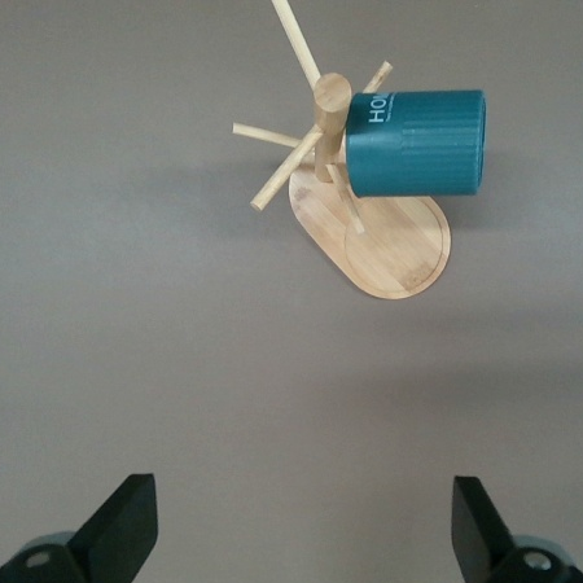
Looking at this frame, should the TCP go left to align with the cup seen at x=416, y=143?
no
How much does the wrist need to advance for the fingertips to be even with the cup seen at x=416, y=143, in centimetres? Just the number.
20.8
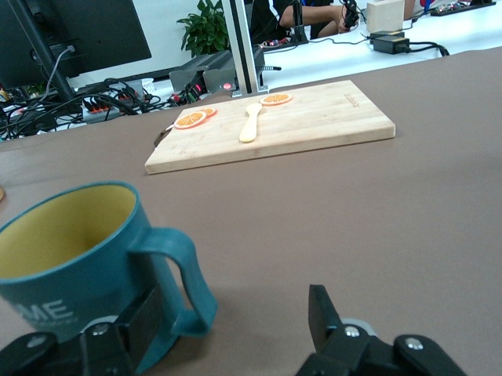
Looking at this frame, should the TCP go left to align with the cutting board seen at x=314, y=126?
no
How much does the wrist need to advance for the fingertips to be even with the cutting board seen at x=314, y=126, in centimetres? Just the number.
26.5
